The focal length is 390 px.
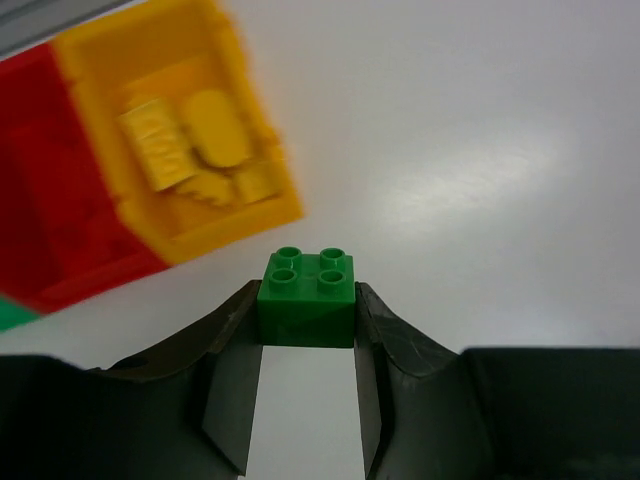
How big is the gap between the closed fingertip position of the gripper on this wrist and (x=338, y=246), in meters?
0.201

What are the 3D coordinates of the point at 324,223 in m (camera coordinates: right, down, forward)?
(0.002, -0.019, 0.348)

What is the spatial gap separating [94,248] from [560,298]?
42.1 cm

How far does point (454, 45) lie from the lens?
0.333 m

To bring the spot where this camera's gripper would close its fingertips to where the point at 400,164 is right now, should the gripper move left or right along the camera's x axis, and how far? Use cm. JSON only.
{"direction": "right", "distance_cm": 7.4}

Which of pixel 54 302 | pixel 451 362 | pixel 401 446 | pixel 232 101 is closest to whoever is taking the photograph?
pixel 451 362

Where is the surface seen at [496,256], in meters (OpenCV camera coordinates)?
(0.153, 0.010, 0.343)

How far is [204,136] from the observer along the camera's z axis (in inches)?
11.96

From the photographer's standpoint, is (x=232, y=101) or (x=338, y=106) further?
(x=338, y=106)

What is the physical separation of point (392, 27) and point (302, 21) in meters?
0.078

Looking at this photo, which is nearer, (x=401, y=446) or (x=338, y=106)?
(x=401, y=446)

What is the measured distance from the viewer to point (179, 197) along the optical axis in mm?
329

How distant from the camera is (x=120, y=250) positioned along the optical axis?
352 mm

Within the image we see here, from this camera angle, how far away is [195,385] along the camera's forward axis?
0.070 meters

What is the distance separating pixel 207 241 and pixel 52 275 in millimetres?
146

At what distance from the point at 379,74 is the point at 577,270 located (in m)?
0.244

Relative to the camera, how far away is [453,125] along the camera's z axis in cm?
33.8

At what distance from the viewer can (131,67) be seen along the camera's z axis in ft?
1.033

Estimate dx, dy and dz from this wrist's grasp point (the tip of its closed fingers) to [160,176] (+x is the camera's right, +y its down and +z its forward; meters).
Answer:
(-0.121, -0.070, 0.154)

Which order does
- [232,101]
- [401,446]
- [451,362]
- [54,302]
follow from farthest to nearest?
[54,302] > [232,101] > [401,446] > [451,362]

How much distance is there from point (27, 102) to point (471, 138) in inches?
14.71

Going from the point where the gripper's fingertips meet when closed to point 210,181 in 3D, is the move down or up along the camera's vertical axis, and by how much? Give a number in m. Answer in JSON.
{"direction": "up", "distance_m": 0.068}

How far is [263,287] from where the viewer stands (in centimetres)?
13.1

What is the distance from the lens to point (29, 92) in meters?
0.308

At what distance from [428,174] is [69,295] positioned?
1.066ft

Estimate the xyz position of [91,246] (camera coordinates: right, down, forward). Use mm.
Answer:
(-211, 1, 354)

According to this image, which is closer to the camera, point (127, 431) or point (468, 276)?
point (127, 431)
